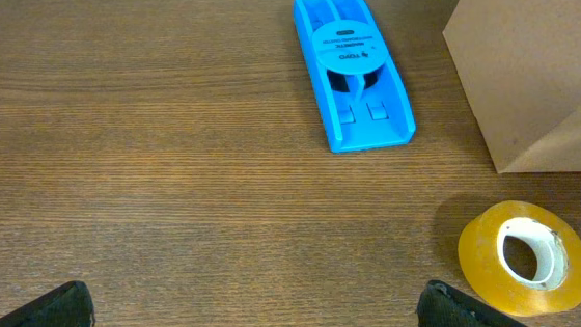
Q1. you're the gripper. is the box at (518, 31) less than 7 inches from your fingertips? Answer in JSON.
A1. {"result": false}

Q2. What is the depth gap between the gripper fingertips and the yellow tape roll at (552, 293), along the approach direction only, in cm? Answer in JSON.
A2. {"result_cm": 4.9}

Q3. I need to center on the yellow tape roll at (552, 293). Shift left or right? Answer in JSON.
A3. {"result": "right"}

